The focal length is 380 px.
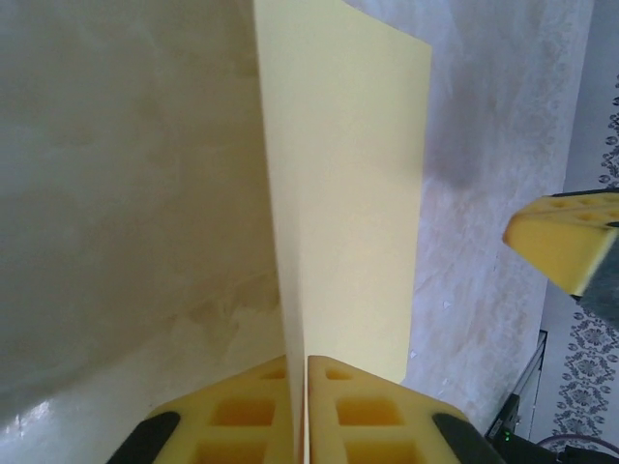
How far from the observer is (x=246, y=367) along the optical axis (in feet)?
0.44

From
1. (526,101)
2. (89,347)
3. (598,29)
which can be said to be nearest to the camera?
(89,347)

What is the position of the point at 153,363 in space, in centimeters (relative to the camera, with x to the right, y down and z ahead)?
(-4.3, 3.7, 10.7)

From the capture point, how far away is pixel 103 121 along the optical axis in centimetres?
8.8

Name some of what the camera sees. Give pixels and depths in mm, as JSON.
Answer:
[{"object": "sheet", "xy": [348, 193], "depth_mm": 164}]

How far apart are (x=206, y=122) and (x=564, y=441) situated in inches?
34.57

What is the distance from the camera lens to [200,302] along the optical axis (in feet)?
0.38

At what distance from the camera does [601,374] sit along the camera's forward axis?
2.111 ft

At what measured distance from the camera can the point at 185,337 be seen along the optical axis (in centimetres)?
11.4

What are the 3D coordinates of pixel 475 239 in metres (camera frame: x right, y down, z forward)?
(0.137, 0.003, 0.301)

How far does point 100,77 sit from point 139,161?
0.068 ft

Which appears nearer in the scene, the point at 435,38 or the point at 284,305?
the point at 284,305

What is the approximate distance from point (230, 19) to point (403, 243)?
14.4 centimetres

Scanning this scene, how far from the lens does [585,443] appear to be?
2.201ft

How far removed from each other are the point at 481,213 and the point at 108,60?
0.937 ft

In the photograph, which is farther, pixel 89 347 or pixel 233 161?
pixel 233 161

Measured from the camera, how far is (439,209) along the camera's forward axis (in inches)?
9.41

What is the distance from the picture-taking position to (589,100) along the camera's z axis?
0.60m
